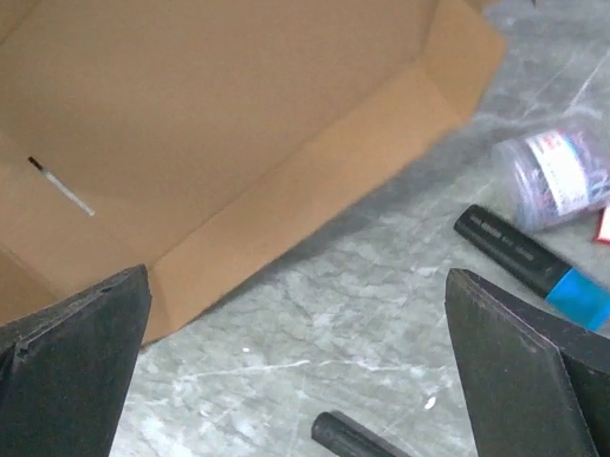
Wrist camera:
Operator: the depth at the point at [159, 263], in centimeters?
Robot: About 41.1 cm.
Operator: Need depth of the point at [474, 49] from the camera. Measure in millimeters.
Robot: The point at [474, 49] sits about 274 mm away.
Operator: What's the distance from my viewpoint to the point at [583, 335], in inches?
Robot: It's 3.5 in away.
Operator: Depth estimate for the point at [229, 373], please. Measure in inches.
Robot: Maybe 14.2 in.
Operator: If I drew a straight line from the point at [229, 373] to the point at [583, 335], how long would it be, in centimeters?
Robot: I get 30.0 cm.
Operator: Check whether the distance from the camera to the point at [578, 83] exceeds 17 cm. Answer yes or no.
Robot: yes
